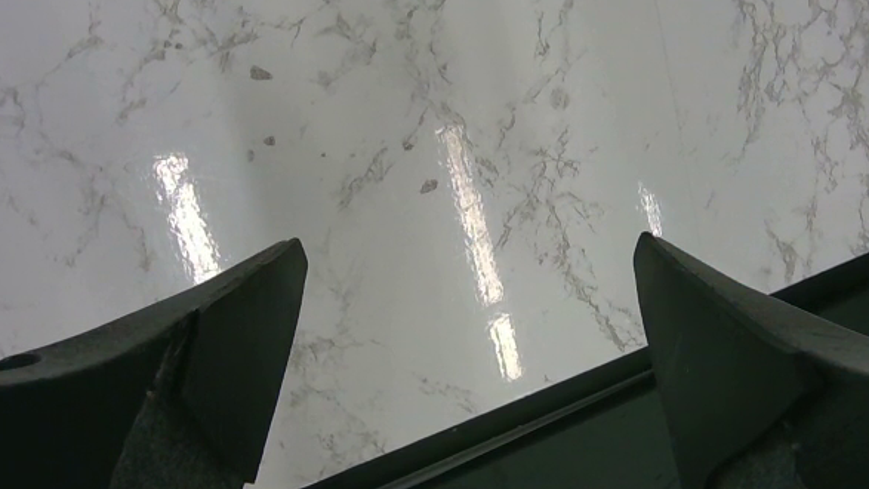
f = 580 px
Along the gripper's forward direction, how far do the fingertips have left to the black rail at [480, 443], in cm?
It's 1.7 centimetres.
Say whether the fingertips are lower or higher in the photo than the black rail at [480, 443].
The fingertips are higher in the photo.
